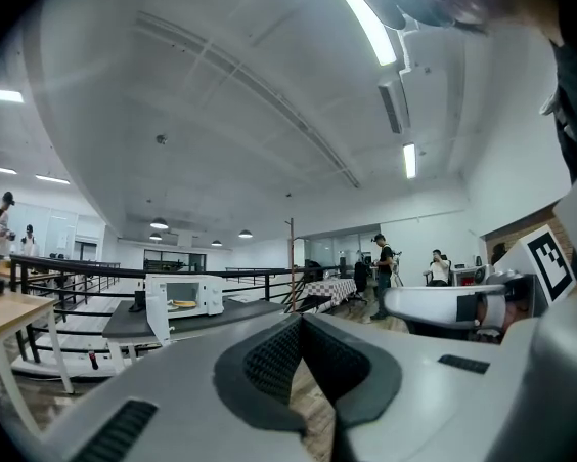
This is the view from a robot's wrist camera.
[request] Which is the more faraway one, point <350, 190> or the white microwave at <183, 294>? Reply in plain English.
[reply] Point <350, 190> is deeper.
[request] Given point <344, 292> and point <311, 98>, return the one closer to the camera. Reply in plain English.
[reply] Point <311, 98>, by the look of it.
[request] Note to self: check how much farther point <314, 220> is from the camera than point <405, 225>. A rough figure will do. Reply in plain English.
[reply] It's 164 cm farther away.
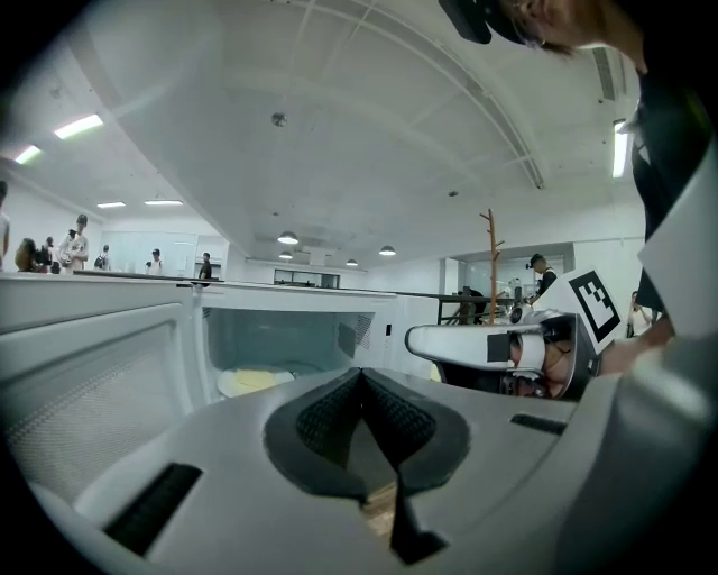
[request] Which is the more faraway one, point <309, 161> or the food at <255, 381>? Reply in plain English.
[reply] Point <309, 161> is deeper.
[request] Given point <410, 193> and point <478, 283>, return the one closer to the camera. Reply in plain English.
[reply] Point <410, 193>, by the look of it.
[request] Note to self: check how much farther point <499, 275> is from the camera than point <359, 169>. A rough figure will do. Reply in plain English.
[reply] It's 106 cm farther away.
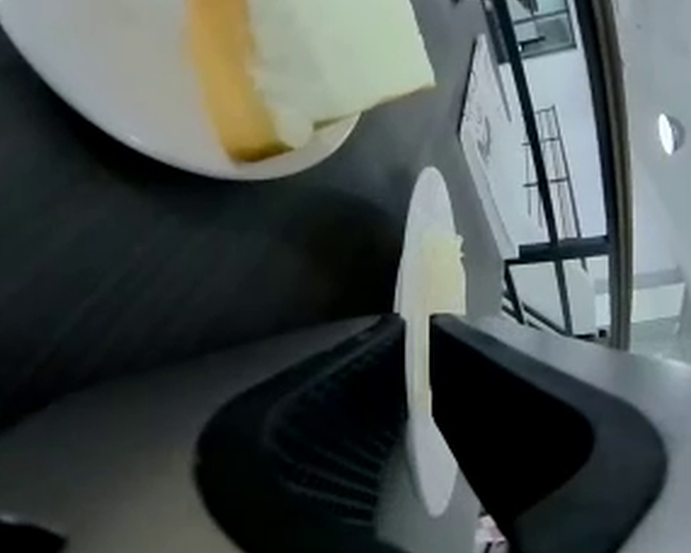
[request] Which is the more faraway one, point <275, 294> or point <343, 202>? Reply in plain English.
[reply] Point <343, 202> is deeper.
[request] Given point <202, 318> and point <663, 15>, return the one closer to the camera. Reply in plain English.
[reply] Point <202, 318>, by the look of it.
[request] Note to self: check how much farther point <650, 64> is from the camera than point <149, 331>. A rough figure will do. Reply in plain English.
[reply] It's 354 cm farther away.
